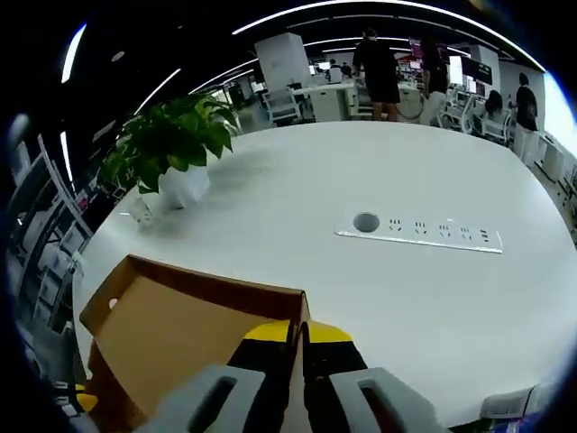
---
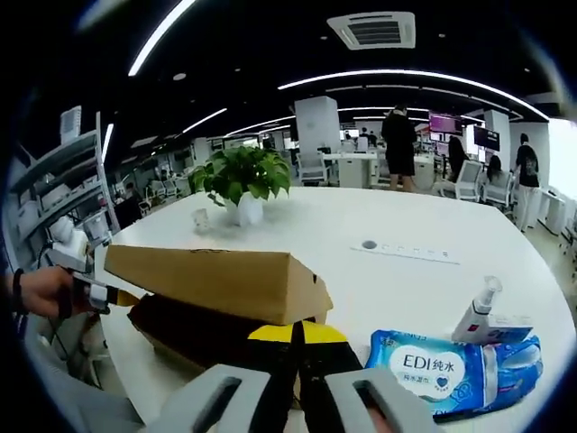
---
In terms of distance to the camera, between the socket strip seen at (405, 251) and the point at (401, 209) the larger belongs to the point at (401, 209).
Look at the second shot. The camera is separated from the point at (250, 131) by 513.6 cm.
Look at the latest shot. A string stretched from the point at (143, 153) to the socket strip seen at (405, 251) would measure 649.4 cm.
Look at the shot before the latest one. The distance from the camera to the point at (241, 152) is 66.7 cm.
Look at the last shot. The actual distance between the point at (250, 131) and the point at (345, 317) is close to 599.3 cm.
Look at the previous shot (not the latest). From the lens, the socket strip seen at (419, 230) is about 24.3 cm away.
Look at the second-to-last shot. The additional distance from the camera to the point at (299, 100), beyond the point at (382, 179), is 220.2 cm.
